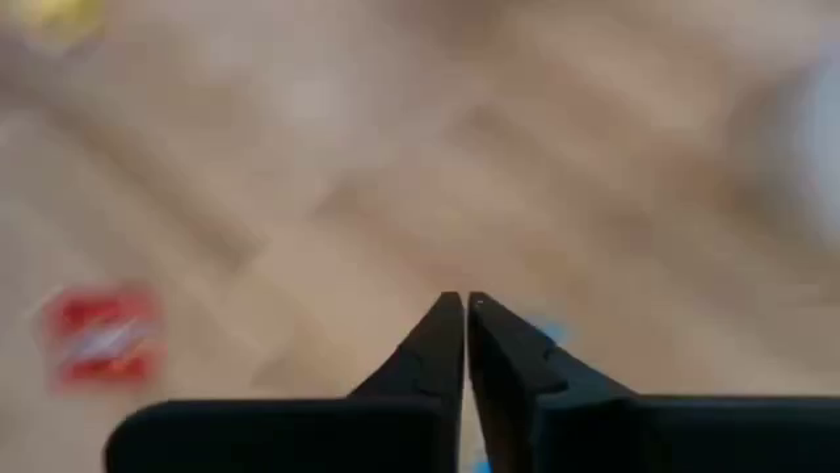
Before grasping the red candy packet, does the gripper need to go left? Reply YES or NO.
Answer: YES
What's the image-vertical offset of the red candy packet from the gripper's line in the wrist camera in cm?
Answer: Estimate: 11.1 cm down.
